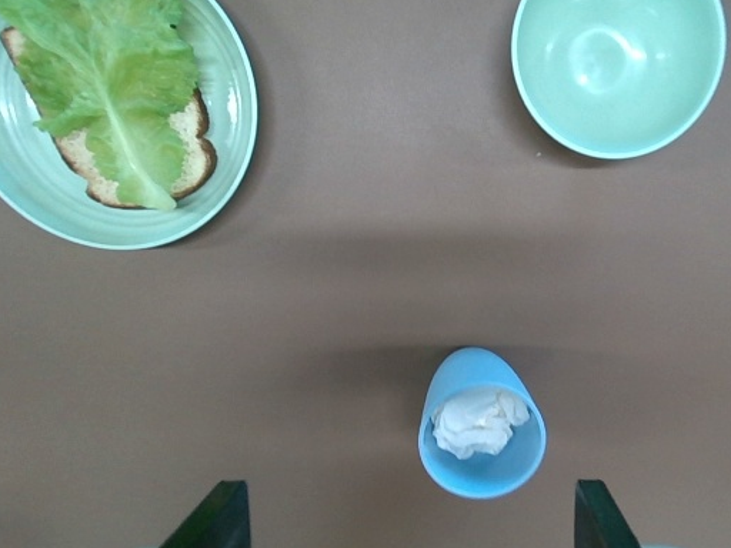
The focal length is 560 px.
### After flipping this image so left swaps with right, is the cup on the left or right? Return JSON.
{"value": "left"}

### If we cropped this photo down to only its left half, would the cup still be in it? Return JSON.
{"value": "no"}

